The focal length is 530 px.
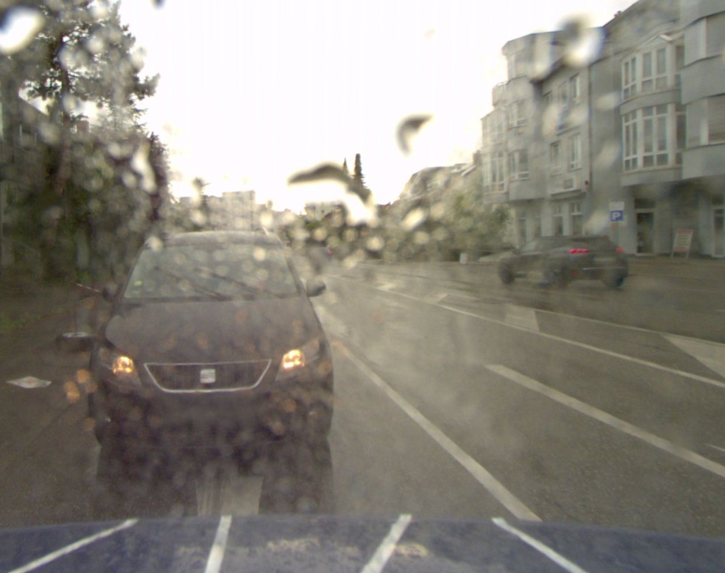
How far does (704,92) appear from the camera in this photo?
2180cm

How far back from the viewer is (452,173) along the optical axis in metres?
64.3

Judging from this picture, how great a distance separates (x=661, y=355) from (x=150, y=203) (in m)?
25.8

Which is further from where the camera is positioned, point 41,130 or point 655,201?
point 655,201

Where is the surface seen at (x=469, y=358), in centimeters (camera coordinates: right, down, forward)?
(134, 97, 800)

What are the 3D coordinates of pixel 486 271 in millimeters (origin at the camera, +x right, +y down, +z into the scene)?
(5248, -740, 26619)

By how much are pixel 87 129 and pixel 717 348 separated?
29.9 meters

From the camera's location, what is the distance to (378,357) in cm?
799

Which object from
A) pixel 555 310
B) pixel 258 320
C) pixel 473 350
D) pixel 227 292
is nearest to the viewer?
pixel 258 320

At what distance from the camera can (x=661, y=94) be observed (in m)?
23.8

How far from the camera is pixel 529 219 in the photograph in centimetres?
3510

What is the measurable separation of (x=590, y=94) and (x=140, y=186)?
2257cm

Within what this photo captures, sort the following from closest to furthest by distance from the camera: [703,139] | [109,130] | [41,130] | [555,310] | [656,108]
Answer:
1. [555,310]
2. [41,130]
3. [703,139]
4. [656,108]
5. [109,130]

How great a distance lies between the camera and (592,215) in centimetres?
2725

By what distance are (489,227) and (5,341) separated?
37.4 m

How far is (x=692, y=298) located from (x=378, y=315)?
774 centimetres

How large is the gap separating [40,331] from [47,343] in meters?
1.33

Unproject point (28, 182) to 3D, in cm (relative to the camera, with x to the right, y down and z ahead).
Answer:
(-1303, -405, 1811)

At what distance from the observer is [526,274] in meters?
18.1

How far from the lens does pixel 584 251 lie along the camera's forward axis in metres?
15.8

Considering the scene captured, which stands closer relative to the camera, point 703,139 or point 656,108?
point 703,139

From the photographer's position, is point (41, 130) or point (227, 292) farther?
point (41, 130)

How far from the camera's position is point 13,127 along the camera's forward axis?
47.9 feet
